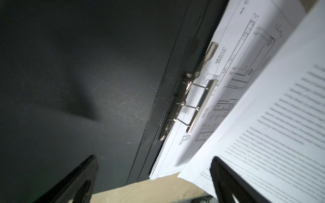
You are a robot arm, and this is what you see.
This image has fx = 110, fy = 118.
From the end effector fingertips to the clip bar at (198, 105) it is 0.08 m.
